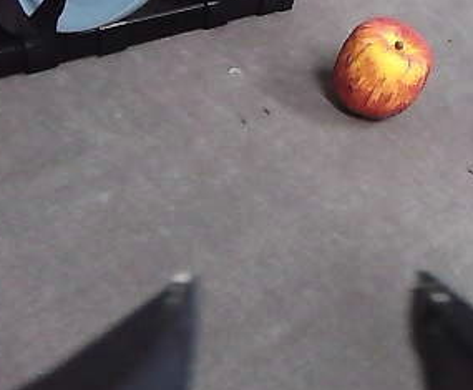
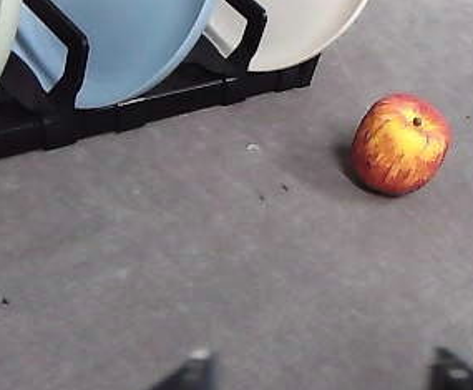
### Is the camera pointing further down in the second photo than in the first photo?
no

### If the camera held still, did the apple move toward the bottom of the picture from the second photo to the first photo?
no

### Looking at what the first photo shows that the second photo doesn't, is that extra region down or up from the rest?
down

